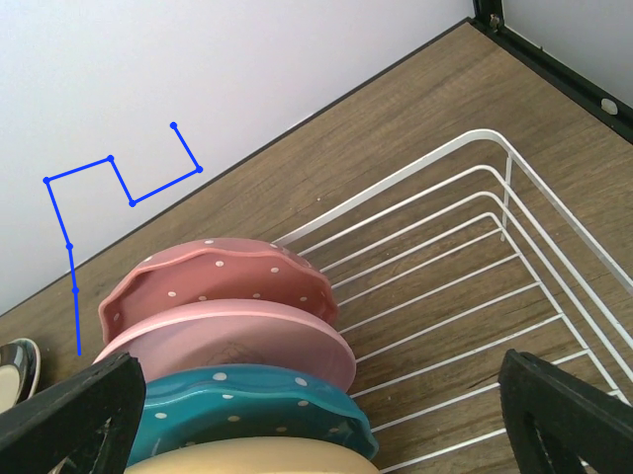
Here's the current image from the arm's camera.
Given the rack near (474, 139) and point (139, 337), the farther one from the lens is the rack near (474, 139).
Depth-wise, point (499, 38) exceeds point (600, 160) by 22cm.
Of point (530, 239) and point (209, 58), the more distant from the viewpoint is point (209, 58).
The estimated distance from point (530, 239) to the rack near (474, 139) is 12cm.
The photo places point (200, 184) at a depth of 70cm.
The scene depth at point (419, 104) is 51cm.
